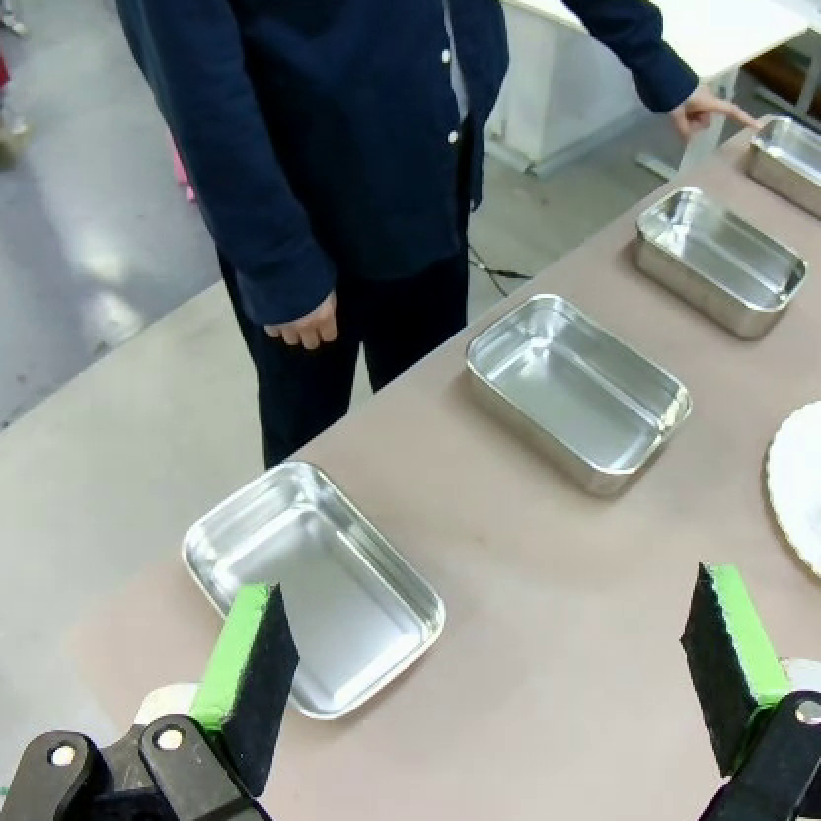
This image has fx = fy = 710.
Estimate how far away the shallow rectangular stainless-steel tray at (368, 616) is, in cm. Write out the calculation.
Physical size ≈ 19.2 cm
Edges: (240, 492), (390, 680)
Apparent size = √((390 − 240)² + (680 − 492)²) = 241 px
Distance = focal length × physical size / apparent size = 710 × 19.2 / 241 = 56.6 cm
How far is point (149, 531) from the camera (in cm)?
155.2
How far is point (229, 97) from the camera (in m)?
0.514
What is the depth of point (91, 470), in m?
1.648
